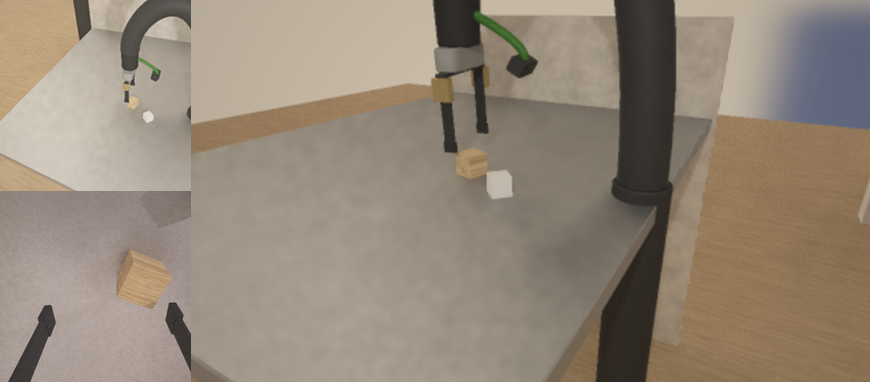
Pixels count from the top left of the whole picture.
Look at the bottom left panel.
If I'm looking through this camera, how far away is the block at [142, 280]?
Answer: 14.3 centimeters
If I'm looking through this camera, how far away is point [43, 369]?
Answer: 28.7 centimeters
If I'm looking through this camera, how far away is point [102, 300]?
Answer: 20.4 centimeters
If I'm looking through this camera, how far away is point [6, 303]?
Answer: 22.2 centimeters
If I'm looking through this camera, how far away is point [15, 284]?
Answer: 20.5 centimeters
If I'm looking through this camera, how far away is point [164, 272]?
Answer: 14.4 centimeters
